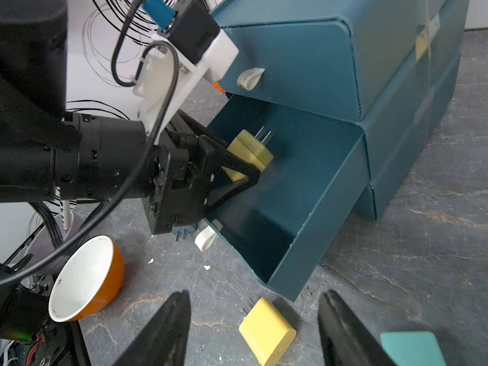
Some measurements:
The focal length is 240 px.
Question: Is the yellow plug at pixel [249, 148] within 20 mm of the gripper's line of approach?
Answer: Yes.

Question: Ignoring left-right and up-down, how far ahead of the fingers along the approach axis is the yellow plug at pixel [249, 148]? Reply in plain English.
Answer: The fingertips would draw even with the yellow plug at pixel [249, 148] after a forward move of 166 mm.

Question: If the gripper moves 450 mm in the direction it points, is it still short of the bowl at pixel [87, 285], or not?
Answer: No.

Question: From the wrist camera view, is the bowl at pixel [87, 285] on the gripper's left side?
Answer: Yes.

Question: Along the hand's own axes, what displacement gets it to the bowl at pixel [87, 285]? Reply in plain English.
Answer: Using the gripper's own axes, the move from the fingertips to the bowl at pixel [87, 285] is 276 mm to the left, 254 mm down and 208 mm forward.

